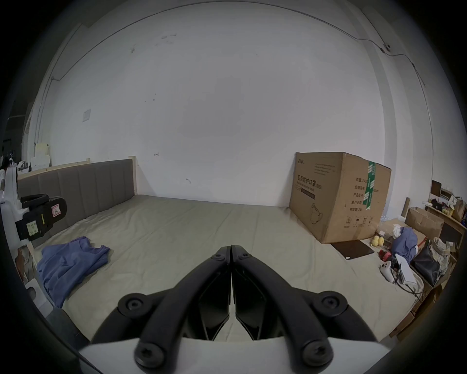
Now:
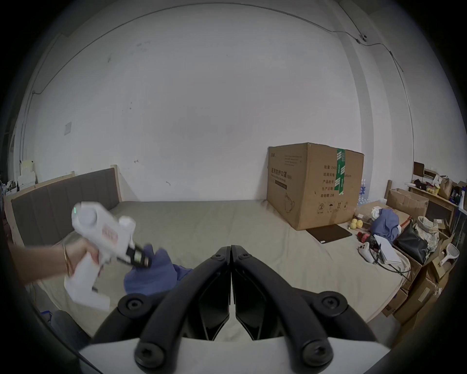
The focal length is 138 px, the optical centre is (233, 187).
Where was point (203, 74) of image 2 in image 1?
[232, 72]
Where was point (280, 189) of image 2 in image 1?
[306, 198]
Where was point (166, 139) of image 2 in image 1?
[190, 134]
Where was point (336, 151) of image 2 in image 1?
[368, 163]
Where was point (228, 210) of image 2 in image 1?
[250, 215]
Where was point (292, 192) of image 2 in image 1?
[321, 203]
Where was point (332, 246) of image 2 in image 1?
[357, 263]
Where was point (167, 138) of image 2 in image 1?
[192, 133]
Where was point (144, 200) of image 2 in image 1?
[160, 195]
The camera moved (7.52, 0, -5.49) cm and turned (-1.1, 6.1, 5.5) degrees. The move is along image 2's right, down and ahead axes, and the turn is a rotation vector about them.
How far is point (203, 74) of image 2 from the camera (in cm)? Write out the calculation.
Match in image 1: (232, 72)
Lens distortion: too large to triangulate
Estimated depth ≈ 98.8 cm
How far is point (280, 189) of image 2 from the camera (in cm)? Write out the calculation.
Match in image 1: (306, 198)
Lens distortion: too large to triangulate
Estimated depth ≈ 100.3 cm
